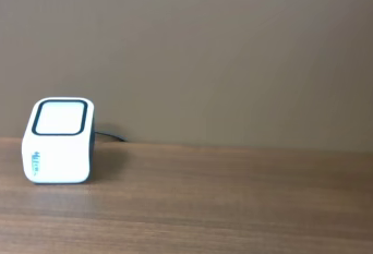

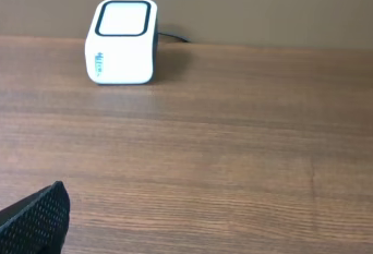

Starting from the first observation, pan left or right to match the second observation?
left
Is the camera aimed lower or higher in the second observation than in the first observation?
lower
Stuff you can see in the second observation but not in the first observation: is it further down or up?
down
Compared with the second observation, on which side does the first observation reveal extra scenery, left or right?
right
